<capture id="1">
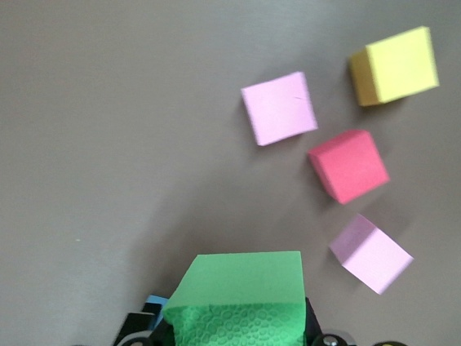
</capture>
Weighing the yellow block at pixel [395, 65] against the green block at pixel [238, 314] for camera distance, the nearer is the green block.
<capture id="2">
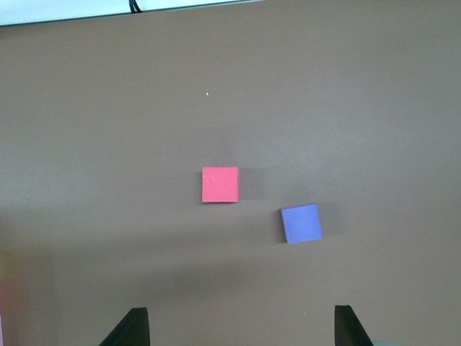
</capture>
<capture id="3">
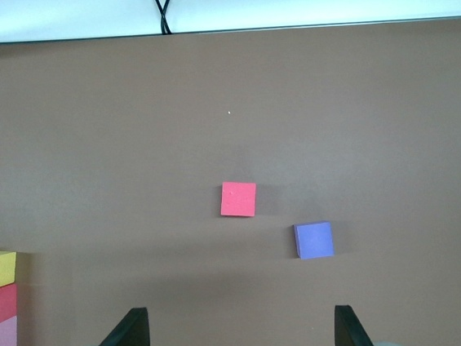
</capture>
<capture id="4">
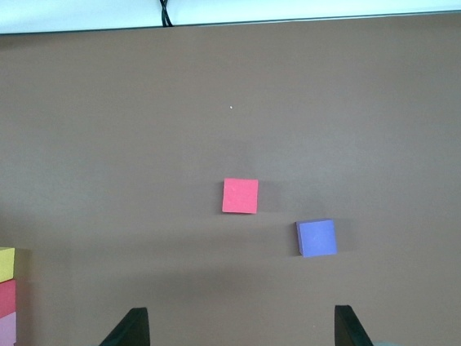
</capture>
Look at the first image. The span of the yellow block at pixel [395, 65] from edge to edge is 2.5 inches.
